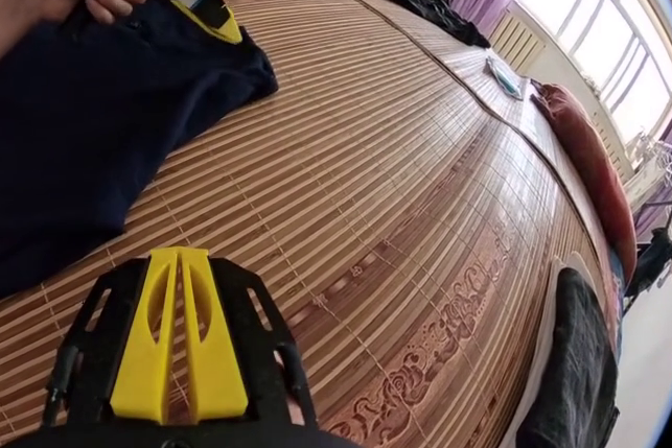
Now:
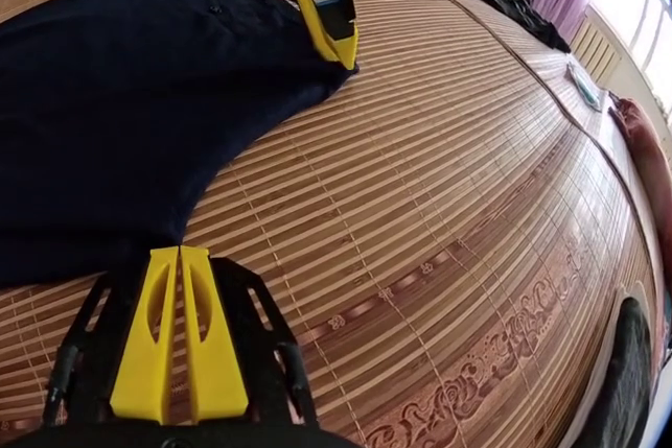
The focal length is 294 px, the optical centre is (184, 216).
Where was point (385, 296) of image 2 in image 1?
[319, 302]
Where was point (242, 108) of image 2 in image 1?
[166, 130]
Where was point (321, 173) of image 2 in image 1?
[246, 191]
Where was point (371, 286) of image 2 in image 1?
[305, 295]
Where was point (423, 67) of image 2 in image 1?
[342, 77]
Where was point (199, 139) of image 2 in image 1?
[124, 165]
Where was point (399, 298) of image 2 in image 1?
[333, 302]
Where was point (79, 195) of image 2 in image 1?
[7, 231]
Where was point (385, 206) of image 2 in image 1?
[310, 216]
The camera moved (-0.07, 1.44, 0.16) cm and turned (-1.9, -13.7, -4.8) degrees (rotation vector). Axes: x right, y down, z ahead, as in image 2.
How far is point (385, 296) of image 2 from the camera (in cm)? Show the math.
In image 1: (319, 302)
Lens distortion: too large to triangulate
Estimated depth ≈ 20.3 cm
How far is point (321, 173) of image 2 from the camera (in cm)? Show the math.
In image 1: (246, 191)
Lens distortion: too large to triangulate
Estimated depth ≈ 26.3 cm
